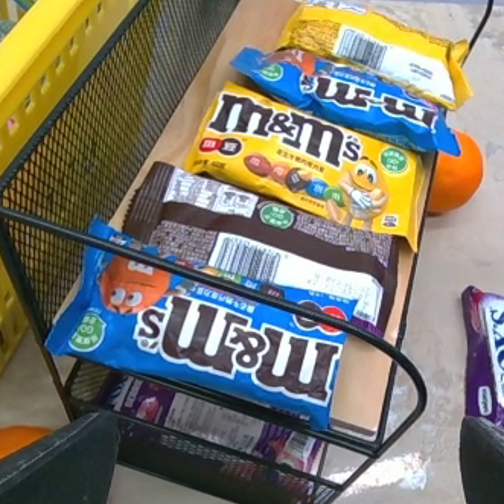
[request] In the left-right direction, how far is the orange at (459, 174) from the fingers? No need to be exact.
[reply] Something like 13 cm to the right.
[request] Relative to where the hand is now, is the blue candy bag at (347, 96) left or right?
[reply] For the blue candy bag at (347, 96), it's right.
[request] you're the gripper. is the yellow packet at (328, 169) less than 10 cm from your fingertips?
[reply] no
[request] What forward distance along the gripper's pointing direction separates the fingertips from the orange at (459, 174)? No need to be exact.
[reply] 36 cm ahead.
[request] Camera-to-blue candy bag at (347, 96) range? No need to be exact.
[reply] Somewhere near 33 cm.
